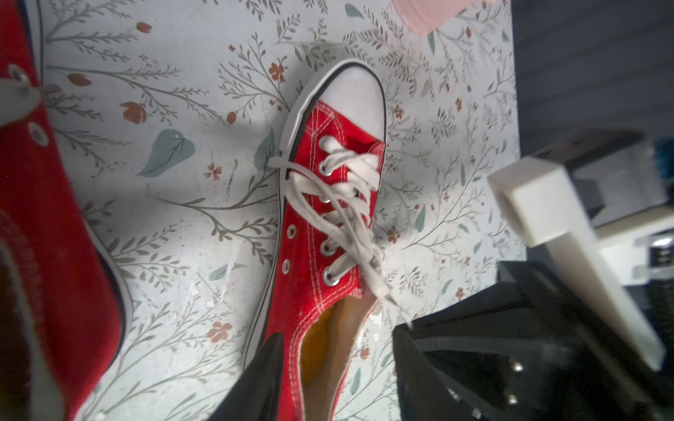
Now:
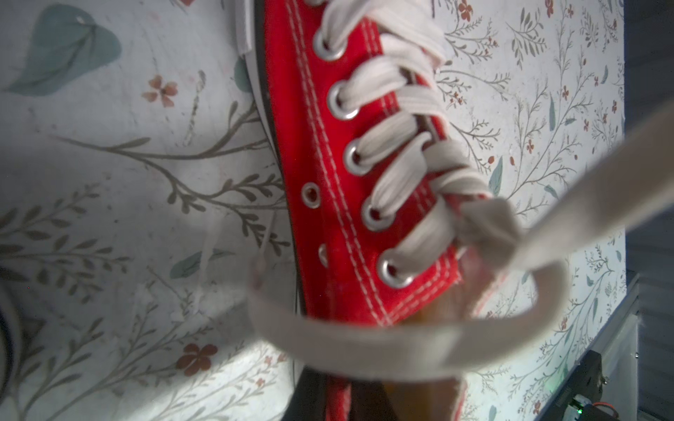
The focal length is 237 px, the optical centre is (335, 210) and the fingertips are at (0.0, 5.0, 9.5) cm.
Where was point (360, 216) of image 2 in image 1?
[319, 247]
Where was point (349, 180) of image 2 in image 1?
[317, 231]
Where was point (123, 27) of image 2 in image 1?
[197, 138]
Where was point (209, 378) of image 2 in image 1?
[225, 345]
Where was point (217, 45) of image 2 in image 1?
[245, 144]
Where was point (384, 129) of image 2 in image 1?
[339, 212]
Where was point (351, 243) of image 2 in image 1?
[311, 259]
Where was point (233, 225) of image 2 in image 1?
[247, 248]
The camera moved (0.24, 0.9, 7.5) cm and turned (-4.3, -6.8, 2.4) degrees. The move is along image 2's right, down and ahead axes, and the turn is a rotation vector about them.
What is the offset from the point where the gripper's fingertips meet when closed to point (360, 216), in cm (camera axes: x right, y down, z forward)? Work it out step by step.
In image 1: (319, 247)
Lens distortion: small, but non-square pixels can throw off triangulation
Depth by eye ~ 7.9 cm
Right of the camera = (x - centre x) * depth / focal length = (360 - 335) * 7.9 / 237 = 0.8 cm
Down from the camera = (y - centre y) * depth / focal length = (216 - 210) * 7.9 / 237 = 0.2 cm
From the fingertips = (right, down, depth) - fingertips = (0.8, 0.2, 7.9) - (0.0, 5.0, 9.5) = (0.8, -4.8, -1.6) cm
Is that point where the fingertips would close? no
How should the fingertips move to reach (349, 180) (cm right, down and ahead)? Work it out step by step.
In image 1: (317, 231)
Lens distortion: small, but non-square pixels can throw off triangulation
Depth by eye ~ 8.0 cm
Right of the camera = (x - centre x) * depth / focal length = (349 - 335) * 8.0 / 237 = 0.5 cm
Down from the camera = (y - centre y) * depth / focal length = (180 - 210) * 8.0 / 237 = -1.0 cm
From the fingertips = (right, down, depth) - fingertips = (0.5, -1.0, 8.0) - (0.0, 5.0, 9.5) = (0.5, -6.0, -1.5) cm
Is that point where the fingertips would close? no
